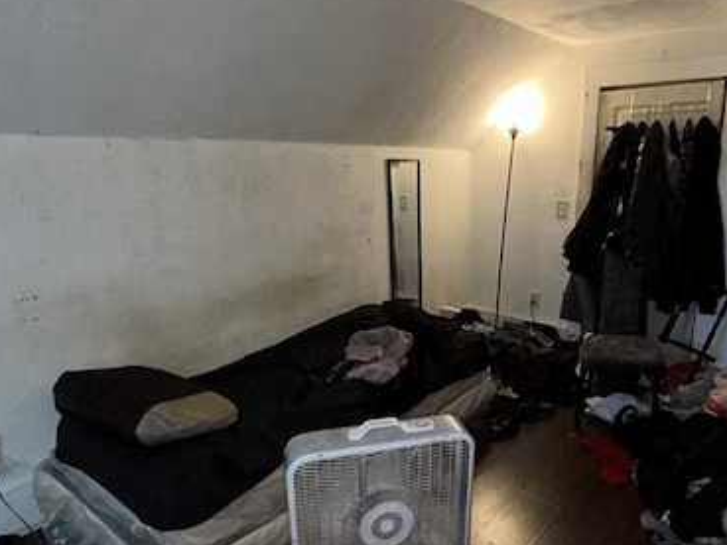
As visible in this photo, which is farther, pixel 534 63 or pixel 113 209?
pixel 534 63

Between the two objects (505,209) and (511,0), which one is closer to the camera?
(511,0)

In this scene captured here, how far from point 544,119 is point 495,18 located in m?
1.01

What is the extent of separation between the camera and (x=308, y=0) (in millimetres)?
1921

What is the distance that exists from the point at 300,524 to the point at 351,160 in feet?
7.31

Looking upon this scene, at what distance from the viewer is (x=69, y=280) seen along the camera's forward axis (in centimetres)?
198

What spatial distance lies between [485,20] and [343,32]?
804 millimetres

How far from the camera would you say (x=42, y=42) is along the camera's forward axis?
1611 mm

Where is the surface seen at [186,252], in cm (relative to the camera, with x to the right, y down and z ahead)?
(-74, -8, 231)

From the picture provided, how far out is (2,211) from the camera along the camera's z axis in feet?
5.96

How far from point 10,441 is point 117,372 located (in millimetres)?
421

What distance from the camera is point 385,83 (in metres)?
2.58

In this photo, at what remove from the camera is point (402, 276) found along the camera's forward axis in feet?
11.0

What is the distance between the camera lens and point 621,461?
2.08 m

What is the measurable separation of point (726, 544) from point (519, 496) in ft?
2.41

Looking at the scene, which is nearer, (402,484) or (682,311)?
(402,484)

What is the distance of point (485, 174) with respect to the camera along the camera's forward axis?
12.2ft

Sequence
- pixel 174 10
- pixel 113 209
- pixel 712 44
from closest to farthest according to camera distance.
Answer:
pixel 174 10 → pixel 113 209 → pixel 712 44

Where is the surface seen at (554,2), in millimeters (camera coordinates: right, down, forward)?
(866, -1195, 2258)

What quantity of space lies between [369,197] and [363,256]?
1.16 ft

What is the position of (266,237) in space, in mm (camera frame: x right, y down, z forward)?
(-457, -167, 2618)

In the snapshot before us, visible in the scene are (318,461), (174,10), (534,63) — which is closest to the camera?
(318,461)

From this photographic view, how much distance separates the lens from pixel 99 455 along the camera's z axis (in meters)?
1.61
